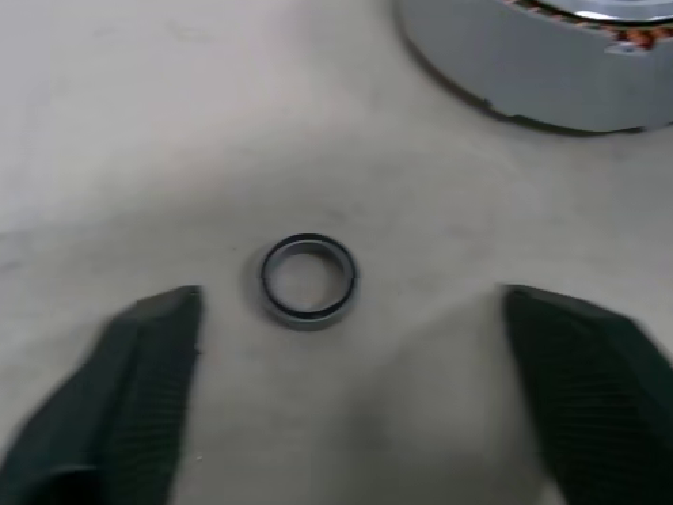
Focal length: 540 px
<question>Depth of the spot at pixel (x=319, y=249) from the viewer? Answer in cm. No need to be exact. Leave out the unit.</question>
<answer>11</answer>
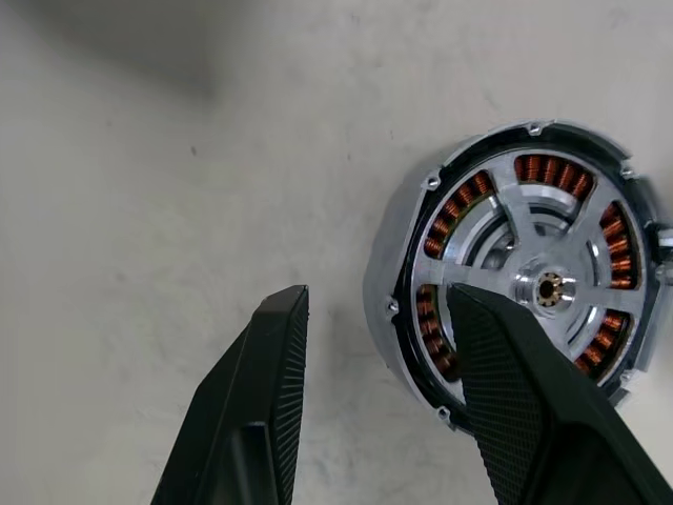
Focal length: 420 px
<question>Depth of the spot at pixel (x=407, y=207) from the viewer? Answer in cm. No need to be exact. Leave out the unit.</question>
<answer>12</answer>
